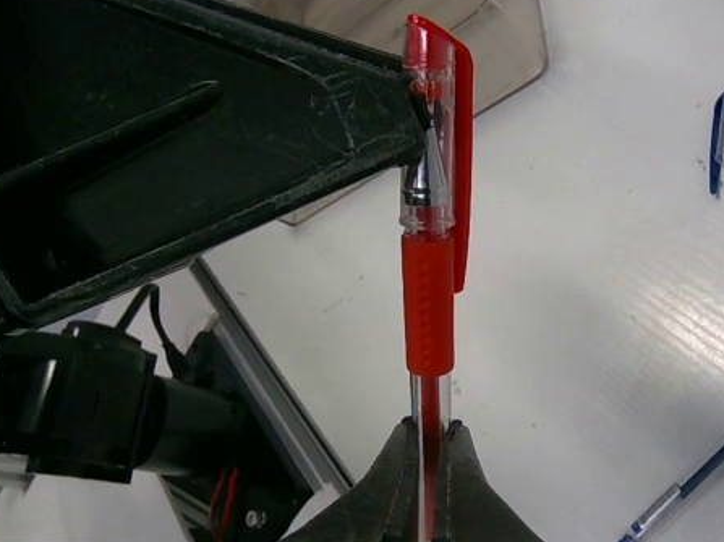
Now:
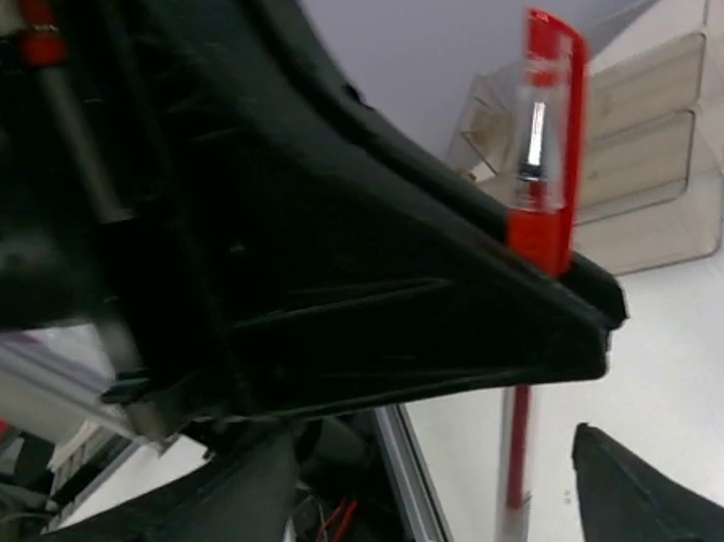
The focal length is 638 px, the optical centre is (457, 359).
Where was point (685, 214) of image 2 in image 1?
[503, 39]
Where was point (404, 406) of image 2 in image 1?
[264, 349]
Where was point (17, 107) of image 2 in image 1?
out of view
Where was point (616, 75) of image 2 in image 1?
out of view
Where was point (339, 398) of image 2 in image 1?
moved
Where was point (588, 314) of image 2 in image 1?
moved
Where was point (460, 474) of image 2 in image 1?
[340, 401]
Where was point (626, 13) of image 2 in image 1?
out of view
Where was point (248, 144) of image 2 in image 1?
out of view
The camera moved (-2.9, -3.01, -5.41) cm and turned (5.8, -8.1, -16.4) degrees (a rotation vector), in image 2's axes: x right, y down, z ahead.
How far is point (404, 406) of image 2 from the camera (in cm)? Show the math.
Same point in image 1: (264, 349)
Lens distortion: small
With the camera's turn undone = (264, 349) rotated by (-5.8, 8.1, 16.4) degrees = (359, 372)
Parallax in x = 359 − 404 = -45 px
Pixels from centre = 359 − 457 = -98 px
Depth = (focal length × move right − pixels from centre × move ahead) ÷ parallax = (638 × (-2.9) − (-98) × (-5.41)) ÷ (-45) = (-1850.2 − 530.18) ÷ (-45) = -2380.38 ÷ (-45) = 52.9 cm
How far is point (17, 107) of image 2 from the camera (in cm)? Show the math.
Same point in image 1: out of view, so can't triangulate
Depth ≈ 11.5 cm
